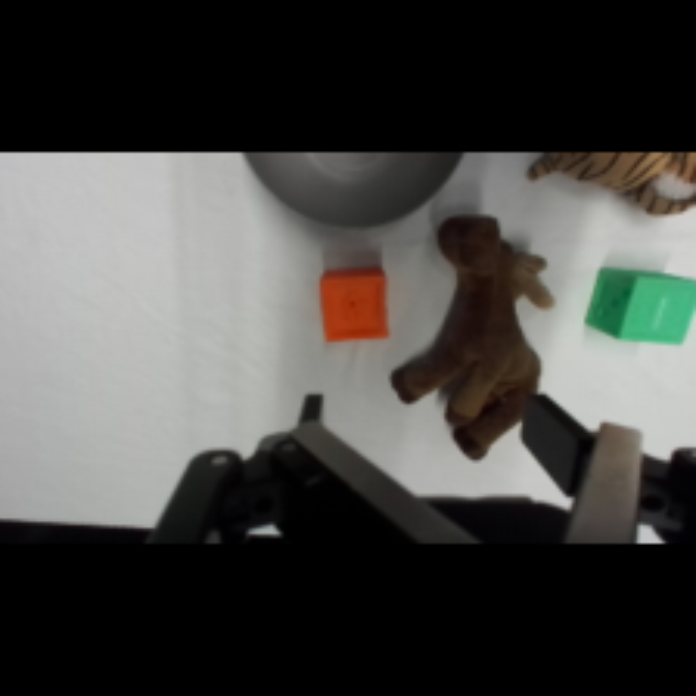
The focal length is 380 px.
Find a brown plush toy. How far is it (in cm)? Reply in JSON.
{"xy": [483, 352], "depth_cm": 32.0}
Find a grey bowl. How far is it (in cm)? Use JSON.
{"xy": [343, 191], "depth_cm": 32.7}
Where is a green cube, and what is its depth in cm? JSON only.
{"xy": [626, 306], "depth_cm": 31.7}
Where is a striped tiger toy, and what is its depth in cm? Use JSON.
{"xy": [660, 181], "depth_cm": 28.4}
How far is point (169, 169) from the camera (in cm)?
33.2
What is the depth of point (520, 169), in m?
0.33
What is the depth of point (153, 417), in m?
0.41
